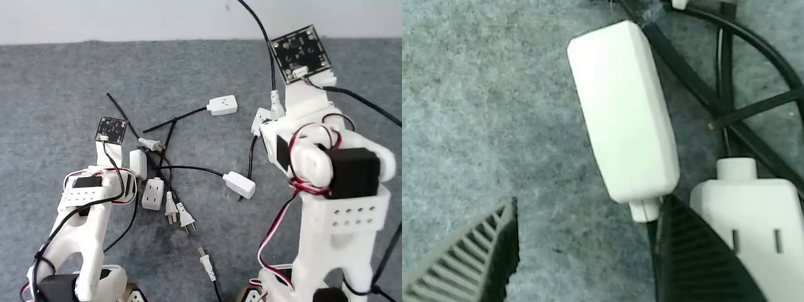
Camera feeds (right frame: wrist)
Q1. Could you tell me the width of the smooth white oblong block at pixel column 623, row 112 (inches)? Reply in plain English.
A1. My estimate is 0.9in.

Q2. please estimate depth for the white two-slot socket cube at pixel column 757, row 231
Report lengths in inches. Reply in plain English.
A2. The camera is 4.7in from the white two-slot socket cube at pixel column 757, row 231.

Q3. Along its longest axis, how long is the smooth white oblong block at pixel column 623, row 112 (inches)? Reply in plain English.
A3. Best guess, 2.3in.

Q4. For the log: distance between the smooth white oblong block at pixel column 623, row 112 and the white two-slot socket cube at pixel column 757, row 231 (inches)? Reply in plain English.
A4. Approximately 2.1in.

